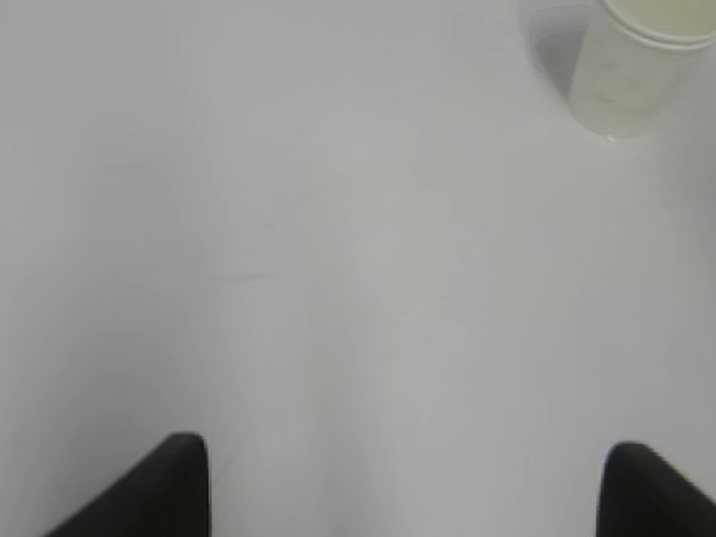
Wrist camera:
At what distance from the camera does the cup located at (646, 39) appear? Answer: 36.8 cm
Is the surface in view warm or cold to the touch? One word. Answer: Unknown
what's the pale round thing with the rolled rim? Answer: A cup
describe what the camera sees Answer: A mostly empty whitish surface with a pale cup at the top right and two dark gripper tips at the bottom edge.
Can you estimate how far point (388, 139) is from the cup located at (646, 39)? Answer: 14.4 cm
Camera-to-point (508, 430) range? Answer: 34.8 cm
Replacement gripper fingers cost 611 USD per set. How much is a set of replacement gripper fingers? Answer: A set costs 611 USD.
